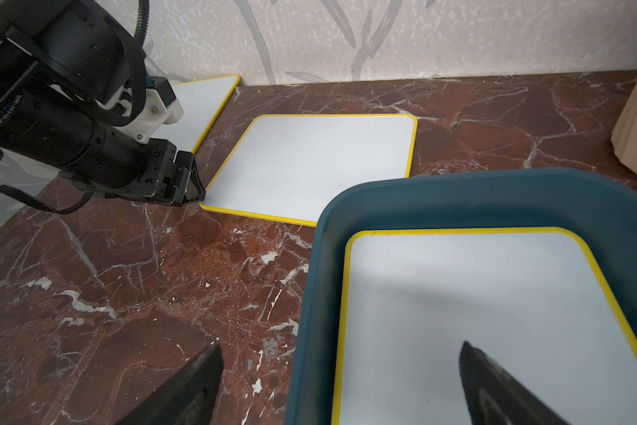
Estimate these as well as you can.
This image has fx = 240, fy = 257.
Q: After a 30 cm push forward along its pointing axis, is the end effector still shy of the dark teal plastic storage box near <488, 195>?
A: No
Q: Give me the side offset to the dark teal plastic storage box near <488, 195>, measured from the fingertips. Roughly is fine.
A: Maybe 14 cm to the right.
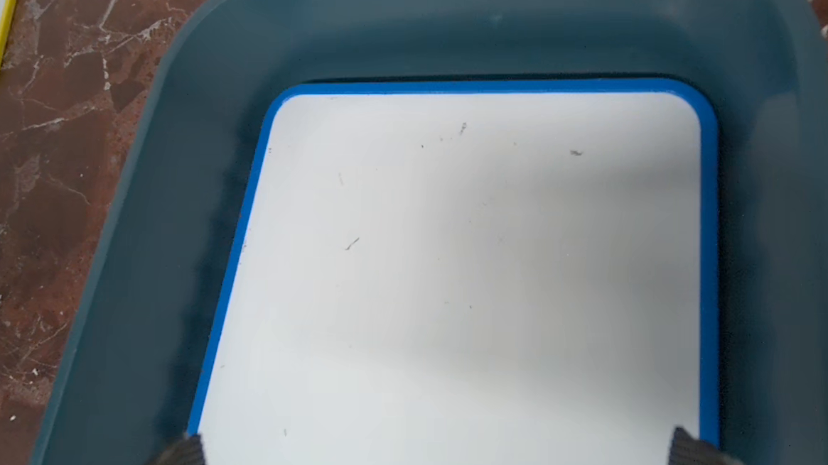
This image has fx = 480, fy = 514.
Q: After a 20 cm push forward along its pointing axis, is the end effector still shy of the storage box near <121, 214>?
A: No
Q: Give me the side offset to the storage box near <121, 214>, measured from the fingertips. Roughly is fine.
A: Maybe 13 cm to the left.
